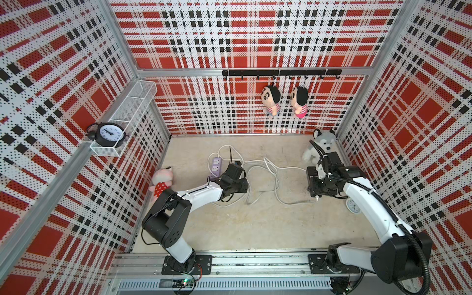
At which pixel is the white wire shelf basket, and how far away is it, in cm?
(142, 93), 91.2 cm
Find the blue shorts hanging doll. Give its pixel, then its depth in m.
(271, 95), 0.925 m
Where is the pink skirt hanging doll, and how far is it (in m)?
(299, 96), 0.949 m
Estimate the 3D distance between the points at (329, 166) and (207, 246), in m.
0.613
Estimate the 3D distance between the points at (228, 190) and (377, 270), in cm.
48.5
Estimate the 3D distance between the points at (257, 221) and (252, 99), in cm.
68.5
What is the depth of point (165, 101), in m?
1.074
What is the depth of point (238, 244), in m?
0.801
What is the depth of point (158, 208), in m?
0.478
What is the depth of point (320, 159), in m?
0.685
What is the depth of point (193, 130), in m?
1.267
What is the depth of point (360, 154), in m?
1.058
